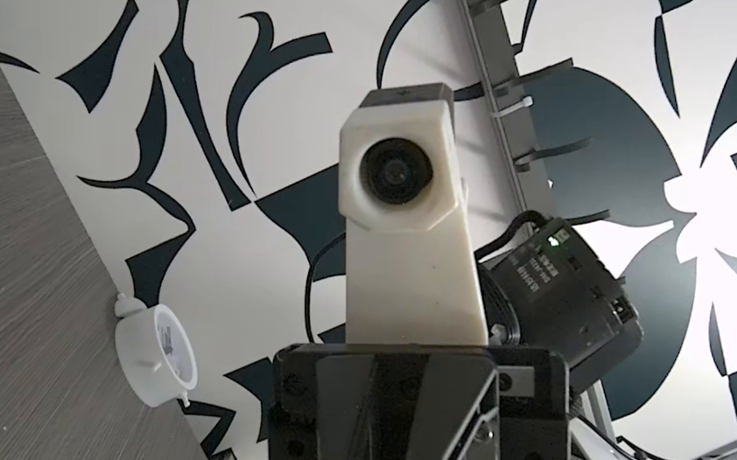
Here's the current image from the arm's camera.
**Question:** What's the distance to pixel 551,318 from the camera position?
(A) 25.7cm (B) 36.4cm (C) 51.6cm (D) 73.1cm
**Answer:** (A) 25.7cm

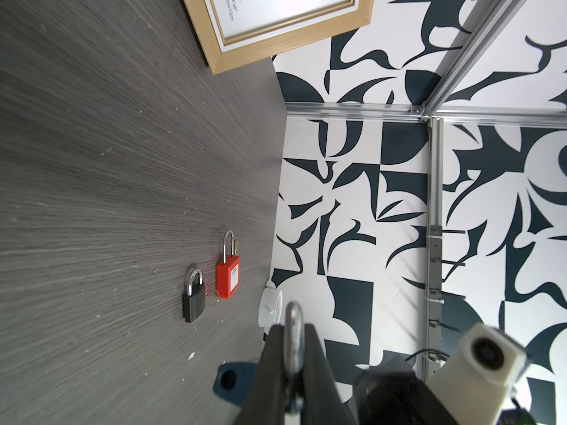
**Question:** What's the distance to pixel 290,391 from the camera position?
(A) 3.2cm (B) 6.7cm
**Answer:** (B) 6.7cm

